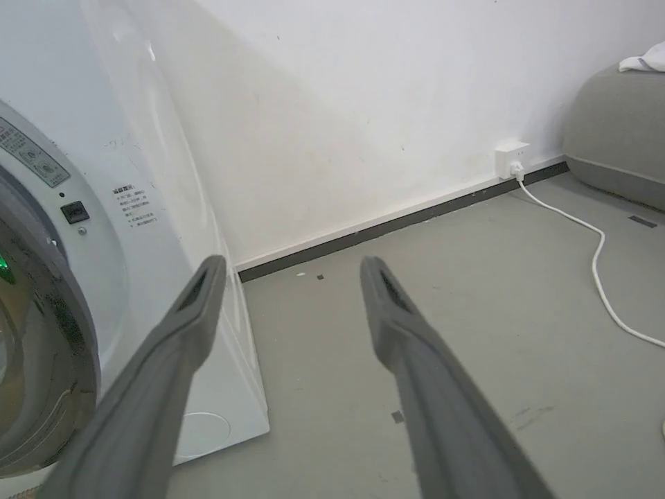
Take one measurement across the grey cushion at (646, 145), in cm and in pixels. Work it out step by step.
Real size ≈ 32.3 cm
Edges: (646, 72), (646, 205)
Size in the image = 205 - 72 = 133 px
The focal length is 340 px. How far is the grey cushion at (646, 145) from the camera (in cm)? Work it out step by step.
Distance from the camera = focal length · real size / size in the image = 340 · 32.3 / 133 = 82.6 cm
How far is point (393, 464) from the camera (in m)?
0.52
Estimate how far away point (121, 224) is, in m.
0.37
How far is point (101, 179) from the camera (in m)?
0.35
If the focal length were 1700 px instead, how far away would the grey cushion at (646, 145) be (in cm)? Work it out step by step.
Distance from the camera = focal length · real size / size in the image = 1700 · 32.3 / 133 = 412.9 cm
